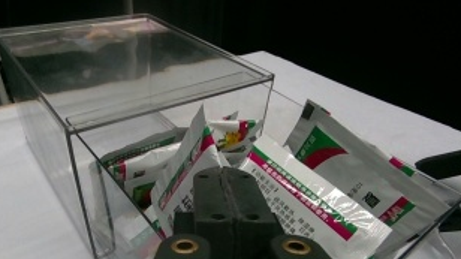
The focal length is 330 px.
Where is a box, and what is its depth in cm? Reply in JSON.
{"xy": [114, 77], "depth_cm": 35.9}
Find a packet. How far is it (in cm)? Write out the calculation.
Location: (319, 214)
Opposite edges: (245, 160), (370, 254)
Size in the image = sqrt((370 - 245)^2 + (254 - 160)^2) = 156 px
Real size ≈ 6.6 cm
Depth = focal length * real size / size in the image = 330 * 6.6 / 156 = 14.0 cm
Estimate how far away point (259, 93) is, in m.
0.237
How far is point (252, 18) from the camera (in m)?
1.377
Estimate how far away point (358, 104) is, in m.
0.469
